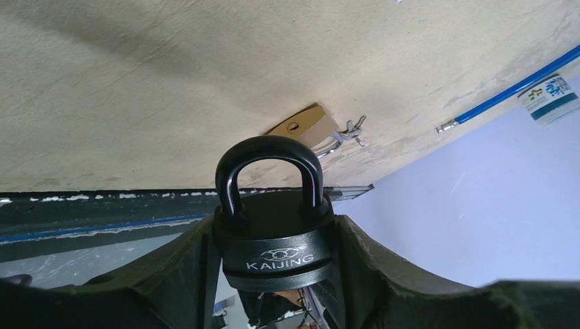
Question: How wide do my fingers need to spread to hold the black KAIJING padlock @ [272, 229]?
(A) 5 cm
(B) 9 cm
(C) 2 cm
(D) 3 cm
Answer: A

Question: How far away from the viewer does the black KAIJING padlock @ [272, 229] sit?
(A) 18 cm
(B) 13 cm
(C) 26 cm
Answer: B

